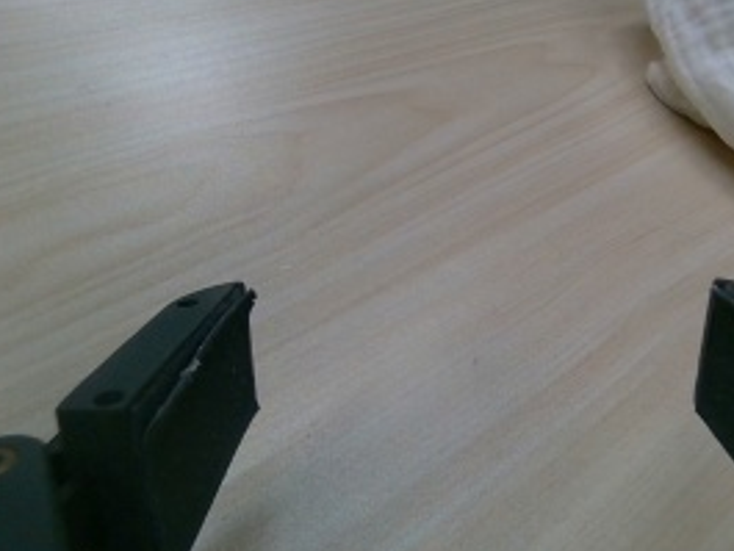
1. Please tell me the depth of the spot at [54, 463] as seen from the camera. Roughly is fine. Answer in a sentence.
The estimated depth of the spot at [54, 463] from the camera is 7cm.
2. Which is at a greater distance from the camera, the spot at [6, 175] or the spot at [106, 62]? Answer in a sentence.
Between the spot at [6, 175] and the spot at [106, 62], the greater distance from the camera belongs to the spot at [106, 62].
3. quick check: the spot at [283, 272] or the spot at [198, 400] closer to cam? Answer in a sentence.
In the depth comparison of the spot at [283, 272] and the spot at [198, 400], the closer one is the spot at [198, 400].
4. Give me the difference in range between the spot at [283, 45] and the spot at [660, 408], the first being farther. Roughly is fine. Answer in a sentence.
The front-to-back separation from the spot at [660, 408] back to the spot at [283, 45] is 7cm.
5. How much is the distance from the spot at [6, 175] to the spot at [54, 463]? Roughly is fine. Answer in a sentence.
The spot at [6, 175] and the spot at [54, 463] sit about 13cm from each other.
